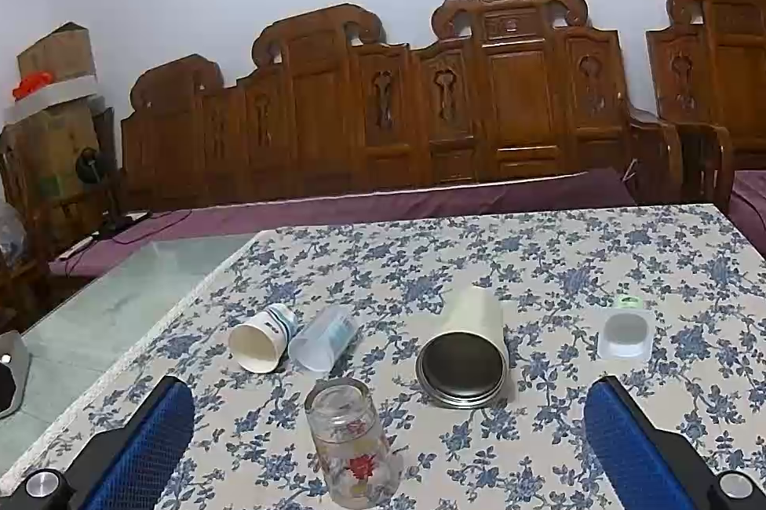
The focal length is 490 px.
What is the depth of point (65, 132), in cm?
177.4
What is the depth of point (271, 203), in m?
1.727
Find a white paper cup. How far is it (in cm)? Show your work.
Location: (258, 340)
Opposite edges: (251, 317), (280, 360)
Size in the image = sqrt((280 - 251)^2 + (360 - 317)^2) = 52 px
Actual size: about 6.3 cm
Distance from the camera = focal length * actual size / size in the image = 490 * 6.3 / 52 = 59.4 cm
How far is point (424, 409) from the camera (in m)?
0.482
